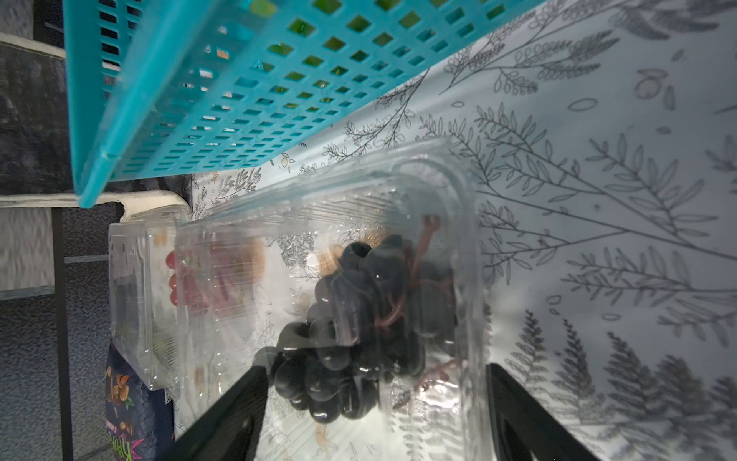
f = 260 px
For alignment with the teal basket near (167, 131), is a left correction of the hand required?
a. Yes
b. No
a
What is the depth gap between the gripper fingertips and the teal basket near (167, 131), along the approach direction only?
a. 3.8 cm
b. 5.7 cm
b
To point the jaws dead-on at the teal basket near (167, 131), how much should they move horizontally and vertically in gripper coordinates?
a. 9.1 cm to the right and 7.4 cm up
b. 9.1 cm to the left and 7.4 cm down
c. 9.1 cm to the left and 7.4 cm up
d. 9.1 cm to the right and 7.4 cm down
c
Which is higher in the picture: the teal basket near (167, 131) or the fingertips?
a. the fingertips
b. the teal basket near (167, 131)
b
